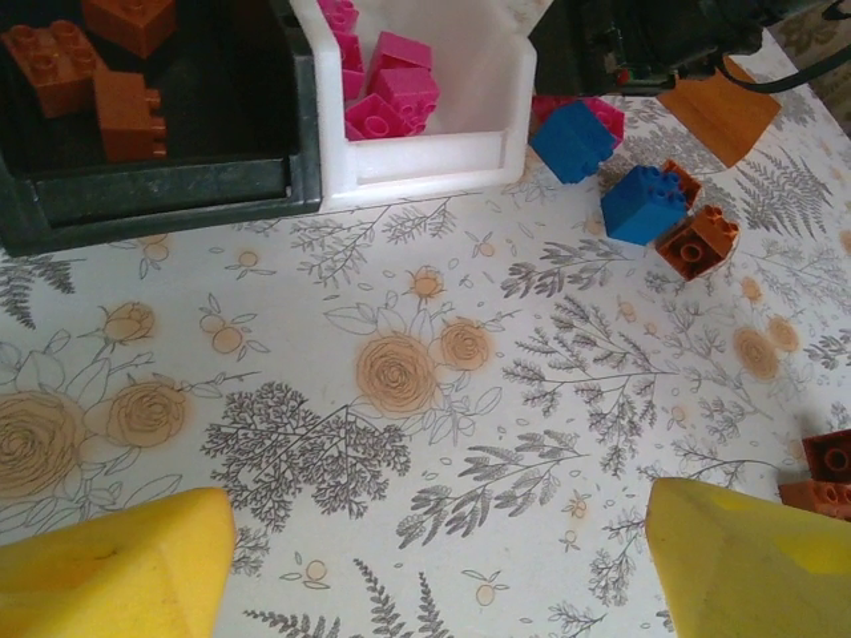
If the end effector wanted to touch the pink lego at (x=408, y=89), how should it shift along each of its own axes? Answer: left by 1 cm, up by 6 cm, forward by 24 cm
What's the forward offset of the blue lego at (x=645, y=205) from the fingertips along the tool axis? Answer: 25 cm
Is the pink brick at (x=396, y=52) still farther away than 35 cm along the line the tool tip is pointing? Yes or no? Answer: no
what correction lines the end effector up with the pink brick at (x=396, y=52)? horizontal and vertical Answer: left by 2 cm, up by 8 cm
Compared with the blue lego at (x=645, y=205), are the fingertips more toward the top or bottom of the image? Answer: bottom
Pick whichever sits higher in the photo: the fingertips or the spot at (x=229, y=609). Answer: the fingertips
